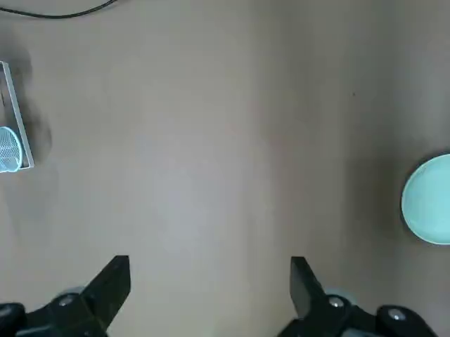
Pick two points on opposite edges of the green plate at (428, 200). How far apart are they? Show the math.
True size ≈ 18.3 cm
Opposite edges: (425, 159), (425, 241)
Apparent size = 241 - 159 = 82 px
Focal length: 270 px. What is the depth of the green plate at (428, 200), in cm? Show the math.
Depth = focal length × true size / apparent size = 270 × 18.3 / 82 = 60.3 cm
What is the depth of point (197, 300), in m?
0.652
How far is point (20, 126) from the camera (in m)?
0.587
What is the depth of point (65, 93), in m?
0.586
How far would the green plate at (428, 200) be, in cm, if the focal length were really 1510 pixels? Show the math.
Depth = focal length × true size / apparent size = 1510 × 18.3 / 82 = 337.0 cm
